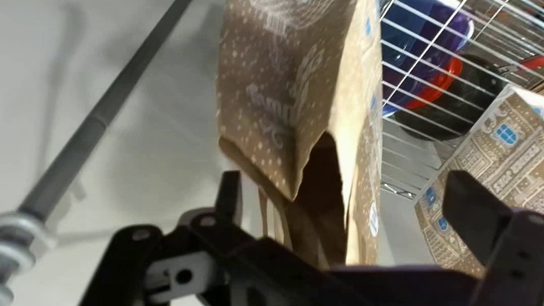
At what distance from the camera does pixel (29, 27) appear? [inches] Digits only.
28.2
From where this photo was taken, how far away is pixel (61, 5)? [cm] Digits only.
80.2
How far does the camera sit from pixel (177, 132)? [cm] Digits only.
74.0
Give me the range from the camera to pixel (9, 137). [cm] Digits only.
55.6
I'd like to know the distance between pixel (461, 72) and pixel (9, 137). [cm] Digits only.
83.7
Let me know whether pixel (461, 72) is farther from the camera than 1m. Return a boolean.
False
